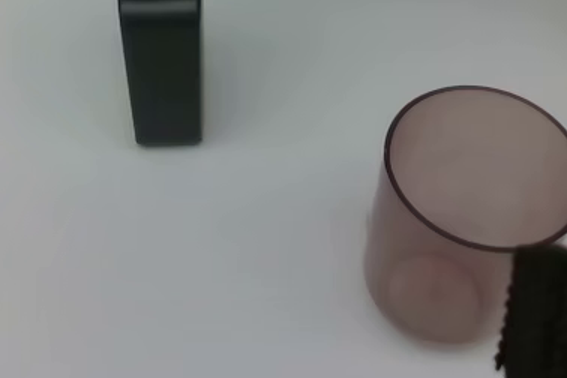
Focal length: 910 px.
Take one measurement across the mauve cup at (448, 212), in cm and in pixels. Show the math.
Physical size ≈ 6.3 cm
Edges: (376, 199), (565, 234)
Size in the image = √((565 - 376)² + (234 - 199)²) = 192 px
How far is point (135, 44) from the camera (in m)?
0.365
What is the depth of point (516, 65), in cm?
46.5
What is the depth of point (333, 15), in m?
0.490
